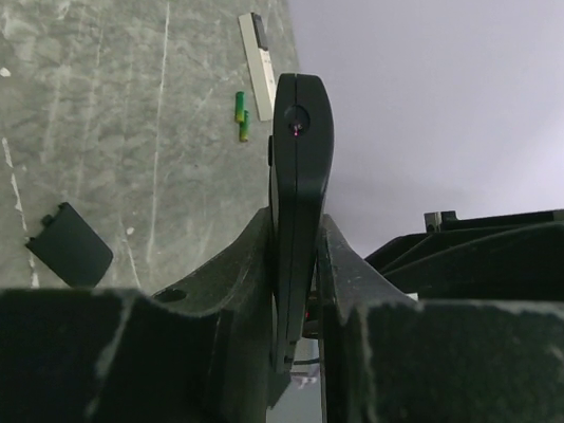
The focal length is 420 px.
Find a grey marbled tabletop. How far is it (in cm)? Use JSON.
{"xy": [86, 74], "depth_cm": 31.8}
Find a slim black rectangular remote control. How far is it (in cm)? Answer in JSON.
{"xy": [300, 148], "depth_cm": 8.9}
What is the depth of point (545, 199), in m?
0.74
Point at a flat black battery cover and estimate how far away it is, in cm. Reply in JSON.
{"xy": [70, 245], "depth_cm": 27.8}
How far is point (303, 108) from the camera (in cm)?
9.4
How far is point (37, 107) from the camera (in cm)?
27.5
